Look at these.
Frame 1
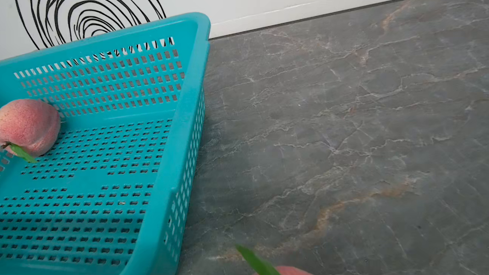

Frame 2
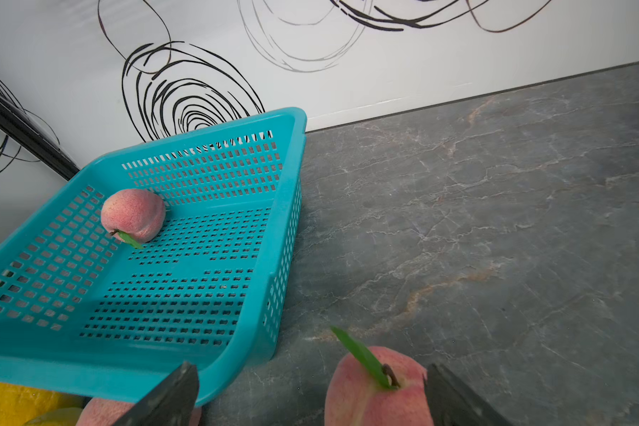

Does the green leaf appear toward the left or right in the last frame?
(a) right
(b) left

b

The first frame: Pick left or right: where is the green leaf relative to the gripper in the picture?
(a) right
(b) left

b

